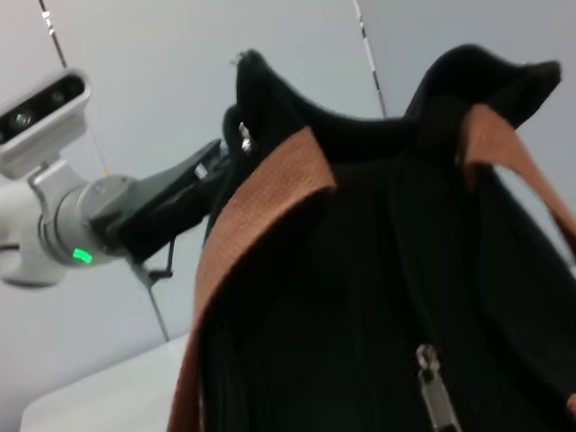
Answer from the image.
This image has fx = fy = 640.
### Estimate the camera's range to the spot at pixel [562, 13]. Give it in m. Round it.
0.63 m

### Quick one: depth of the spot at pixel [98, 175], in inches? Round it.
33 in

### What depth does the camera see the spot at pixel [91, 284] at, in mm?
846 mm

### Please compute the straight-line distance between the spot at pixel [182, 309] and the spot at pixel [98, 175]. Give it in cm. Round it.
21 cm

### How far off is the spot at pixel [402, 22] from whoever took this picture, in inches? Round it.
34 in

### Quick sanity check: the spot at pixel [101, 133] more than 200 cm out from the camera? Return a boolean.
false

